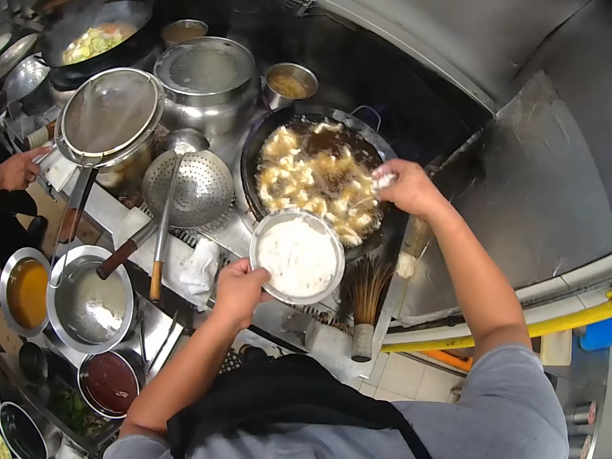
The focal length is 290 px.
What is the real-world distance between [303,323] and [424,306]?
0.296m

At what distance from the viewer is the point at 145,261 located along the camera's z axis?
1.902ft

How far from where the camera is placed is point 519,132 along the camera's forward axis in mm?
511

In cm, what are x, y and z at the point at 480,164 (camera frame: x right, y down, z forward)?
(48.3, -18.3, 67.1)

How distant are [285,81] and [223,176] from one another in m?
0.404

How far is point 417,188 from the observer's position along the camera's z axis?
0.387 m

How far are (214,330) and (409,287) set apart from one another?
0.565 metres

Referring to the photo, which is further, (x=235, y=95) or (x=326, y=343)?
(x=235, y=95)

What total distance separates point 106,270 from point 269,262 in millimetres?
322

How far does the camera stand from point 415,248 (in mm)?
806

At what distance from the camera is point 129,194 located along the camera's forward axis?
0.649 metres

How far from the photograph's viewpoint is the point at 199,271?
546 millimetres

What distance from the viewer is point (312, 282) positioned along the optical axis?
1.544 ft

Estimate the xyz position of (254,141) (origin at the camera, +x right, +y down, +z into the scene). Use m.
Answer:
(-0.127, -0.213, 0.662)

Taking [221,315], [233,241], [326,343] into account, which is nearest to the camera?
[221,315]

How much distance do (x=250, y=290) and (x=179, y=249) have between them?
0.306 metres

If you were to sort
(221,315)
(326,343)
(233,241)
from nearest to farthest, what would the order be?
(221,315)
(326,343)
(233,241)

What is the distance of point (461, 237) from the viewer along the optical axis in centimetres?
35.2

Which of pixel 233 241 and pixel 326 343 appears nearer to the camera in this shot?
pixel 326 343

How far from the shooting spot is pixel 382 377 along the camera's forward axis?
1.396 meters

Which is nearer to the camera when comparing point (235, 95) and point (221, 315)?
point (221, 315)

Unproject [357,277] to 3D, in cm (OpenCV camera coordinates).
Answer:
(13.1, 12.2, 71.5)

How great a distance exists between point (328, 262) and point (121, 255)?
1.317ft
